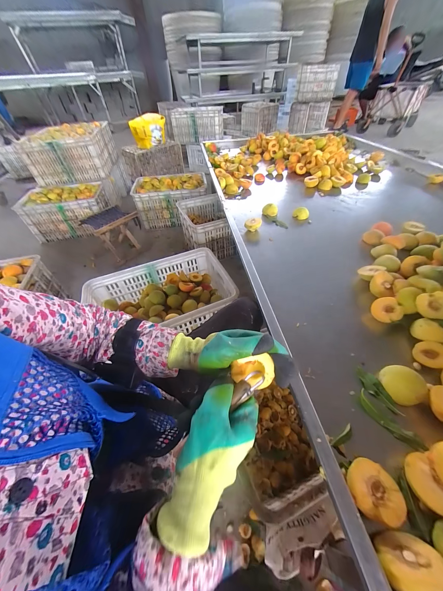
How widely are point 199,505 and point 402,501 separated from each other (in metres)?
0.270

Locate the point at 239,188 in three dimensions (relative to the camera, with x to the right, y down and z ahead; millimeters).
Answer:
(92, -548, 1071)

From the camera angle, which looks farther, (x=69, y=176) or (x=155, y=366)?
(x=69, y=176)

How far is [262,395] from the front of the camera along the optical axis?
718 millimetres

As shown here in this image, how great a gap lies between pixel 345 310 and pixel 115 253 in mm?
1373

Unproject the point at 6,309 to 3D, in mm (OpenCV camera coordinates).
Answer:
(-221, 14, 214)

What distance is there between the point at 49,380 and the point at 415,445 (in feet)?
1.649

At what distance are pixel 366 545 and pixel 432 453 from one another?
156 millimetres

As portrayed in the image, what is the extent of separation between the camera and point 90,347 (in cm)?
30.9

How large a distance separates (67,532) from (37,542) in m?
0.019

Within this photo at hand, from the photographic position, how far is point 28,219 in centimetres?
140.7

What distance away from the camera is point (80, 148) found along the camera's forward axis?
1.477 meters

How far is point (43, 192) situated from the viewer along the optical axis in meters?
1.487

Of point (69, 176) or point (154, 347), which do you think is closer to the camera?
point (154, 347)

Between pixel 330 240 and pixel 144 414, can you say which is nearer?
pixel 144 414

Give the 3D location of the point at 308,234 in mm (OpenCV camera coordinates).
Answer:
(324, -227, 772)

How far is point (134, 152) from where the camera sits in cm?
198.2

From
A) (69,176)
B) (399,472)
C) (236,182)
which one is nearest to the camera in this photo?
(399,472)

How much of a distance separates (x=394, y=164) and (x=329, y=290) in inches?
48.00

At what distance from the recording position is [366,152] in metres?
1.396

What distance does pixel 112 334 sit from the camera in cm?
31.2

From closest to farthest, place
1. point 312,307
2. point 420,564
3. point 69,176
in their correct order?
point 420,564 < point 312,307 < point 69,176

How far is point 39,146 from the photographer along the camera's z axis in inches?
56.58
